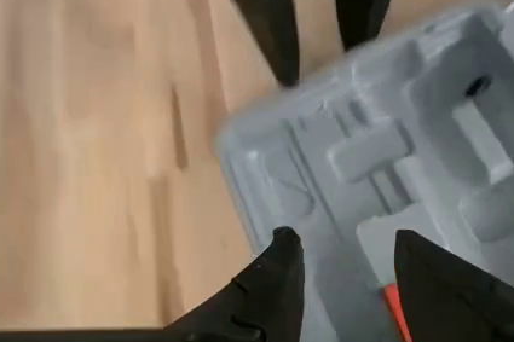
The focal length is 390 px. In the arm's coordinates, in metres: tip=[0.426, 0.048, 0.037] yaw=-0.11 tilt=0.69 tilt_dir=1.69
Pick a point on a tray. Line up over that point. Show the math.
Tray: pixel (292, 156)
Going straight down, the gripper lands at: (364, 265)
Offset right in the image ≈ -0.030 m
Offset up in the image ≈ 0.047 m
Image right, in the arm's axes = (cos(yaw), sin(yaw)) = (cos(-0.11), sin(-0.11)) = (0.994, -0.110)
Image up, in the arm's axes = (-sin(yaw), cos(yaw)) = (0.110, 0.994)
Move = offset right * image right + offset up * image up = -0.030 * (0.994, -0.110) + 0.047 * (0.110, 0.994) = (-0.025, 0.050) m
New position = tip + move = (0.426, 0.048) + (-0.025, 0.050) = (0.401, 0.098) m
Distance to move = sqrt((-0.025)^2 + 0.050^2) = 0.056 m
Lined up already (within 0.02 m)? 0.056 >= 0.02, so no
